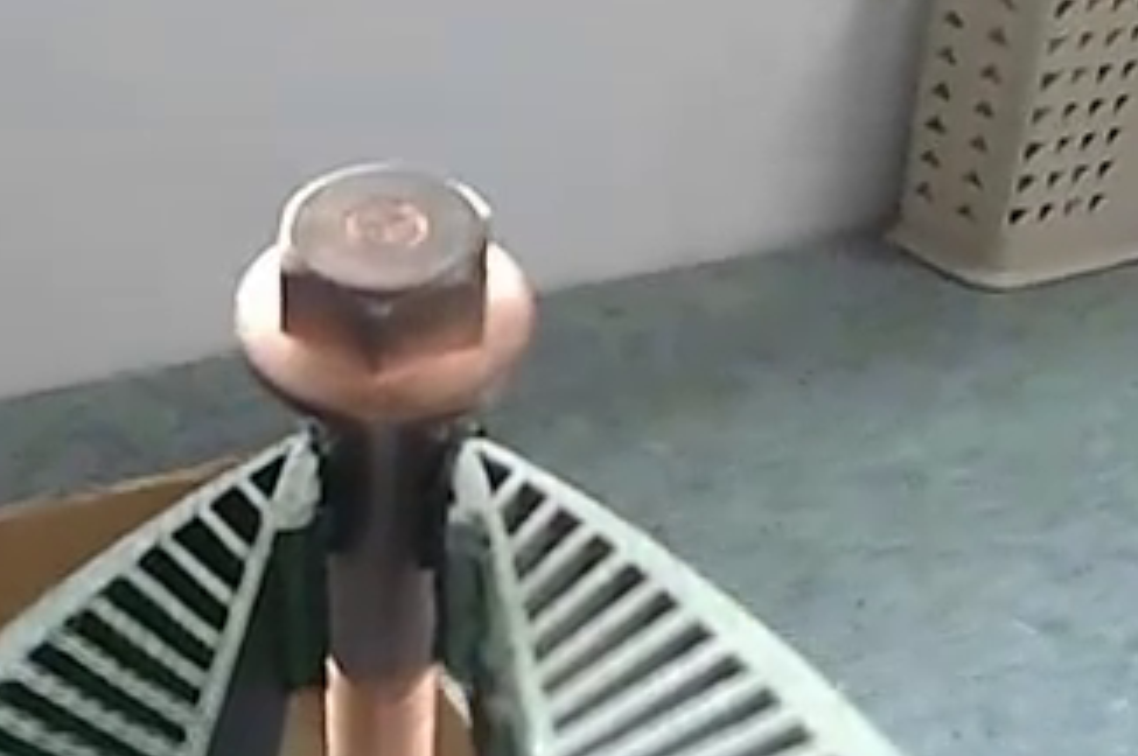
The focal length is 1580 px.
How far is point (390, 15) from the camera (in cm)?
55.4
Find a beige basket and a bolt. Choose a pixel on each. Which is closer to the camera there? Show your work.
Beige basket: at (1080, 64), depth ≈ 59.7 cm
Bolt: at (386, 243), depth ≈ 11.9 cm
Compare the depths: 11.9 < 59.7
Closer: bolt
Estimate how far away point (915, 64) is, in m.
0.689
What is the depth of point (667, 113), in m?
0.634
